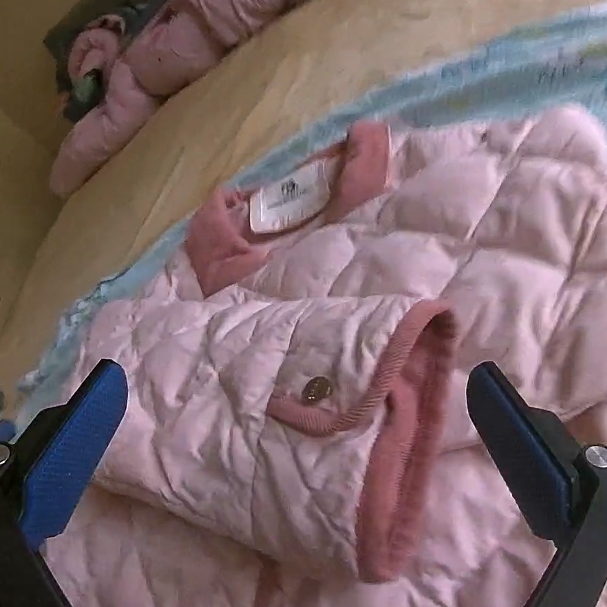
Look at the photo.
<question>What's the span of the white label along its longest direction?
[a] 9.1 centimeters [b] 17.9 centimeters [c] 4.6 centimeters [d] 35.3 centimeters</question>
<answer>a</answer>
<question>Kindly provide the distance between the pink quilted jacket seen at (271, 528) and the white label seen at (283, 205).
[a] 62.7 centimeters [b] 31.3 centimeters [c] 15.6 centimeters</question>
<answer>b</answer>
